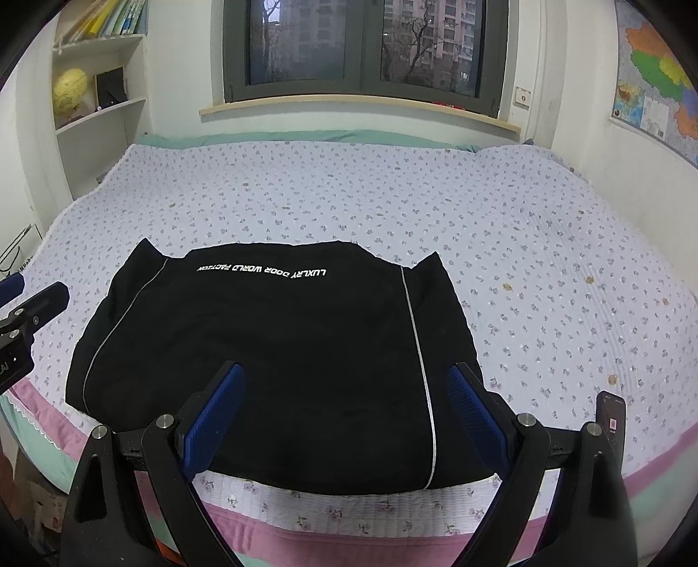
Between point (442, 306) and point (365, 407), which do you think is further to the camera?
point (442, 306)

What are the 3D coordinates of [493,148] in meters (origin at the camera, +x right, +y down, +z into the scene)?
(0.539, -0.532, 0.799)

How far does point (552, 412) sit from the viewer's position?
0.887 ft

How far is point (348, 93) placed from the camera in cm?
92.5

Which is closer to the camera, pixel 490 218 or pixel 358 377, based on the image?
pixel 358 377

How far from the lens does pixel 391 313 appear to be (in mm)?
319

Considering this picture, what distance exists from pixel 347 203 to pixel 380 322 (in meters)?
0.440

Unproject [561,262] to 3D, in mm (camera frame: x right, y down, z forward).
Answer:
(491, -64, 476)

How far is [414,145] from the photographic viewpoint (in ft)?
3.002

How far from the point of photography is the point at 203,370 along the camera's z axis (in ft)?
0.778

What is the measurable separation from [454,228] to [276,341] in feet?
1.648

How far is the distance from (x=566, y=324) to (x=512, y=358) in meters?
0.176

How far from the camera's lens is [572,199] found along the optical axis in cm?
53.7

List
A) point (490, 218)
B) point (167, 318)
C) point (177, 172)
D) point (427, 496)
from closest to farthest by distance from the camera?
point (427, 496) → point (167, 318) → point (490, 218) → point (177, 172)

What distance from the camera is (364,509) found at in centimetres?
19.9

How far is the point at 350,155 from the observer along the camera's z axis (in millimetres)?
866

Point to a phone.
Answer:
[611, 419]

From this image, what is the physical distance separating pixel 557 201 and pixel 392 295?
0.629 metres

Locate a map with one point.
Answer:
(655, 79)
